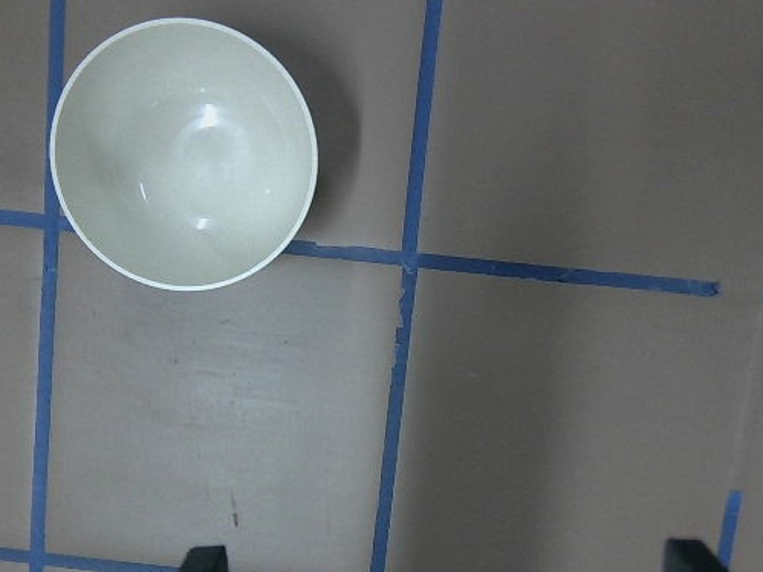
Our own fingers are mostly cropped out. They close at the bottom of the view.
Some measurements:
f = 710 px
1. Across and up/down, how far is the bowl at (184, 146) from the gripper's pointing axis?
It's 0.146m to the left and 0.124m up.
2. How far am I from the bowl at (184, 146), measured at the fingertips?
Around 0.367m, I'd say.
